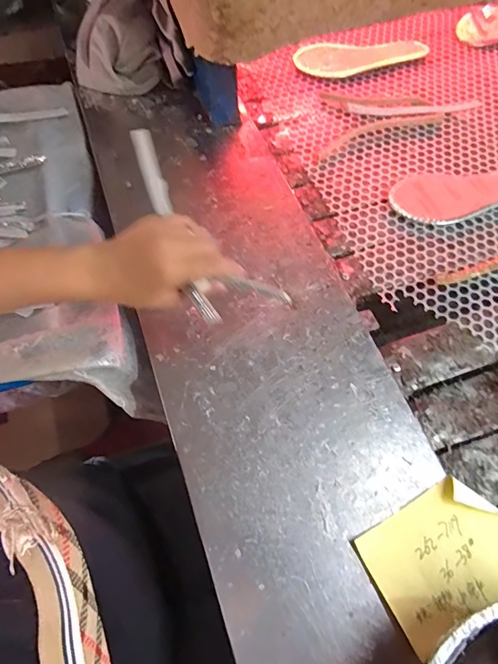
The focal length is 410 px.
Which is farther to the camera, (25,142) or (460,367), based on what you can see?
(25,142)

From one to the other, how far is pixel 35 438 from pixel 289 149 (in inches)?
26.59

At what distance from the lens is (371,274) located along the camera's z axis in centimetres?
52.7

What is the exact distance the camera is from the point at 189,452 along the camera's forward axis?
39.8 centimetres

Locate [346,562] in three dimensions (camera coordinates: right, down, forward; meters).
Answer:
(0.085, 0.201, 0.357)

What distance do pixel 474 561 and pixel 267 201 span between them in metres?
0.45

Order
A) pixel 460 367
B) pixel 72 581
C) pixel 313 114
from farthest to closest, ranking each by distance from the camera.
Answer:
pixel 313 114 > pixel 460 367 > pixel 72 581

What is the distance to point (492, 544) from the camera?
36.1 cm

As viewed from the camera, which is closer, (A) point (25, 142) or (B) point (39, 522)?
(B) point (39, 522)

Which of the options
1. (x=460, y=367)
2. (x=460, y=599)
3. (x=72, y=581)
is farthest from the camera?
(x=460, y=367)

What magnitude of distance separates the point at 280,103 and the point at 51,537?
2.207 feet

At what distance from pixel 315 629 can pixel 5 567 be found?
0.821 ft

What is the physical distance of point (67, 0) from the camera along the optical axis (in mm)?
742

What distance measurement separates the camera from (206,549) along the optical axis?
36.2cm

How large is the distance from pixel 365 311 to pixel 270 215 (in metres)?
0.17

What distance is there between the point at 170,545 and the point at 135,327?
0.26m

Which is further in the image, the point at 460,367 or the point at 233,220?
the point at 233,220

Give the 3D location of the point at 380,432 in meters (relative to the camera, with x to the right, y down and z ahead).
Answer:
(0.131, 0.100, 0.408)

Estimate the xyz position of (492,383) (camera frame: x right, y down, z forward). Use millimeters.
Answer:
(280, 59, 470)

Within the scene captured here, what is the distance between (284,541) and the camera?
36.4 cm

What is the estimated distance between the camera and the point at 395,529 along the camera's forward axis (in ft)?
1.20

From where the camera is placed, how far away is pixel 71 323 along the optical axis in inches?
17.63

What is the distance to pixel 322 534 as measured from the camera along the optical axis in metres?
0.37
